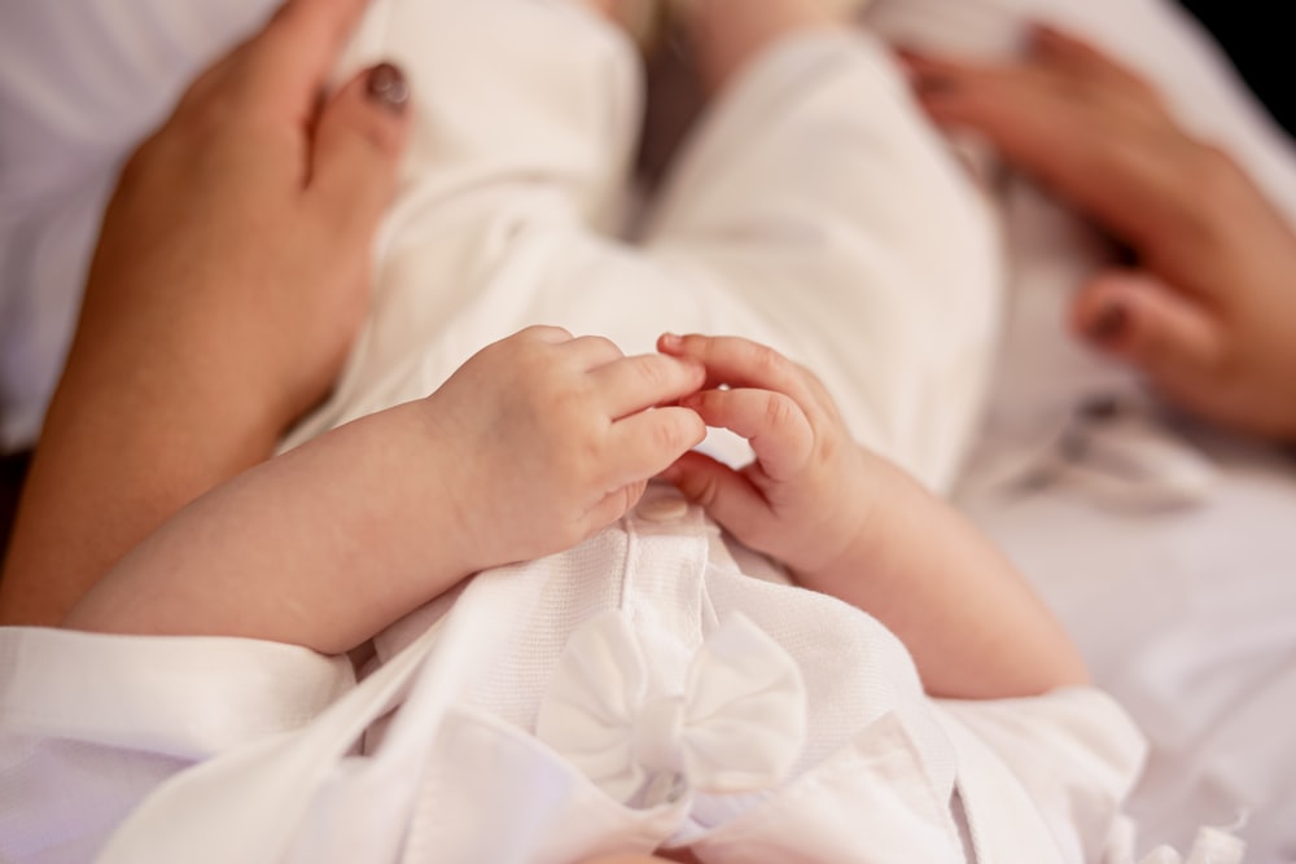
Guess the length of the white bow seen at (683, 724). I need it in centimetres. Tell me briefly.
Answer: The physical length of the white bow seen at (683, 724) comes to roughly 6.3 centimeters.
the depth at the white bow seen at (683, 724)? I need it in centimetres. Tell me briefly.
Answer: Looking through the camera, the white bow seen at (683, 724) is about 37.5 centimeters away.
